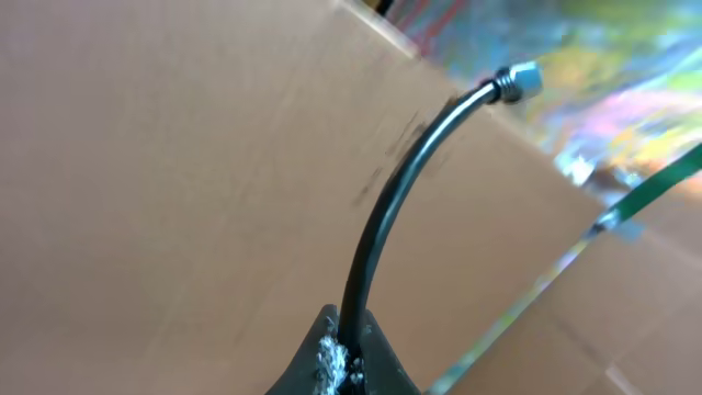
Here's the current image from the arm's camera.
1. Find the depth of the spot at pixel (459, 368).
106.7 centimeters
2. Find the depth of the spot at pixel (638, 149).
81.4 centimeters
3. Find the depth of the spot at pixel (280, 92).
43.0 centimeters
